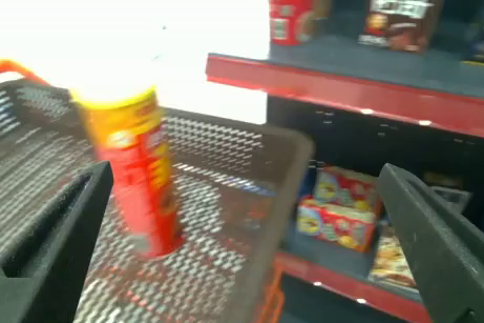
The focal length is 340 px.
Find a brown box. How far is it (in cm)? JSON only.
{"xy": [401, 20], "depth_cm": 49.4}
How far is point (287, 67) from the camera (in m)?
0.473
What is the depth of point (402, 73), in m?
0.440
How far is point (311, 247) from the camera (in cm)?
74.1
